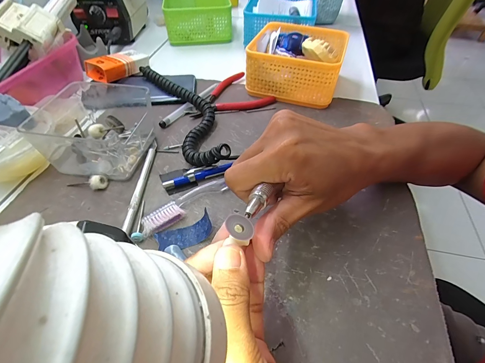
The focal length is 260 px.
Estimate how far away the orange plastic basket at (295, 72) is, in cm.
40.8
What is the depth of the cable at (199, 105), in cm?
34.7
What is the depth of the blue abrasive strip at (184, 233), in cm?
23.7
